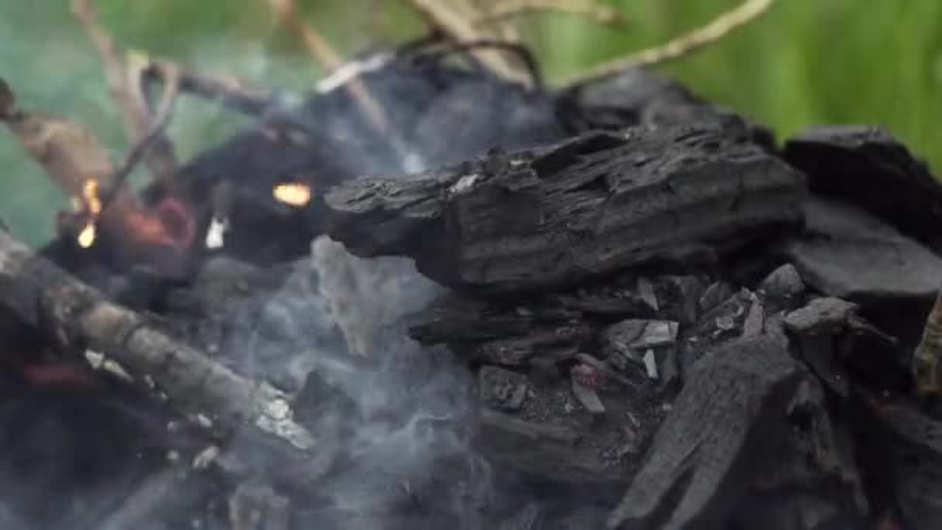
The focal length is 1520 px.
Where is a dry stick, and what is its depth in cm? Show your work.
Pixel: (149, 137)
Edge pixels: (106, 208), (178, 70)
Apparent size = √((178 - 106)² + (208 - 70)²) = 156 px
Real size ≈ 5.7 cm
Distance = focal length × real size / apparent size = 1520 × 5.7 / 156 = 55.5 cm
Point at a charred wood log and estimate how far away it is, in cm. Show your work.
Pixel: (572, 211)
Edge pixels: (330, 234), (800, 183)
Apparent size = √((800 - 330)² + (234 - 183)²) = 473 px
Real size ≈ 13.4 cm
Distance = focal length × real size / apparent size = 1520 × 13.4 / 473 = 43.1 cm
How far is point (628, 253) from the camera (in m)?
0.434
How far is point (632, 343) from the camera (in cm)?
41.9
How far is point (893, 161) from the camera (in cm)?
49.0
